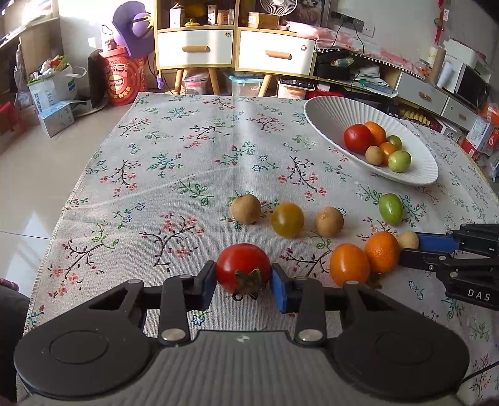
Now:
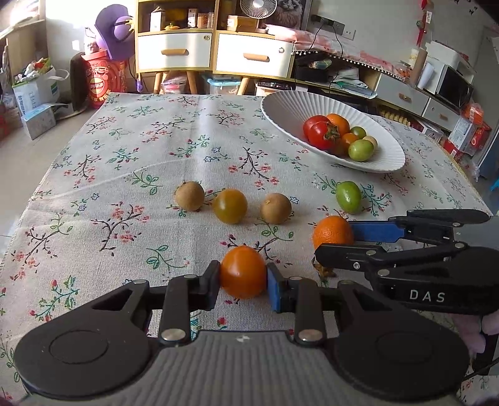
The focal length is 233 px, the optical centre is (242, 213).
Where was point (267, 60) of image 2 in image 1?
[290, 57]
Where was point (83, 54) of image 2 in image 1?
[101, 51]
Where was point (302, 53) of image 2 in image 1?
[324, 51]
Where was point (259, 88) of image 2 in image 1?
[281, 85]
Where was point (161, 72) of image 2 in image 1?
[182, 69]
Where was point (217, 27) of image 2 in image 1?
[239, 24]
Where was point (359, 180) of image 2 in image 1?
[396, 190]
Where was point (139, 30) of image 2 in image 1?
[159, 27]
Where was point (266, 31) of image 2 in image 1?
[287, 28]
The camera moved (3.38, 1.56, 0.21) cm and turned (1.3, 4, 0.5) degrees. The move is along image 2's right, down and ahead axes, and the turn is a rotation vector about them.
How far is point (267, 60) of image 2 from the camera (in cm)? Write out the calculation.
Match in image 1: (290, 57)
Lens distortion: too large to triangulate
Depth ≈ 92.7 cm
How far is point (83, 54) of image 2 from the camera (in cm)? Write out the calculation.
Match in image 1: (101, 51)
Lens distortion: too large to triangulate
Depth ≈ 79.8 cm
